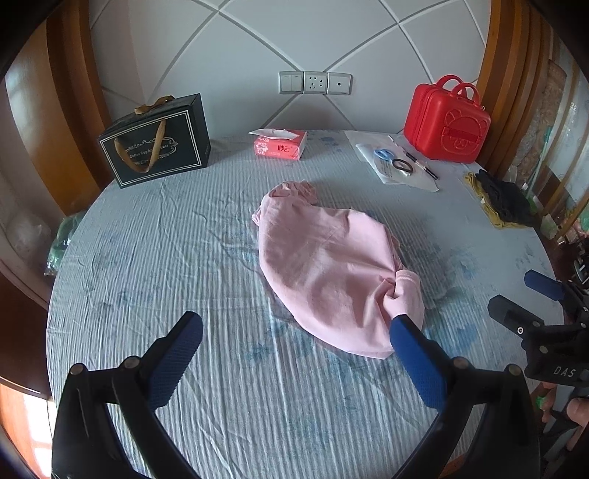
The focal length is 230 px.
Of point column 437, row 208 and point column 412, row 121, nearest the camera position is point column 437, row 208.
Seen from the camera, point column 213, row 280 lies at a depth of 35 centimetres.
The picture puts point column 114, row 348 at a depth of 27 centimetres.
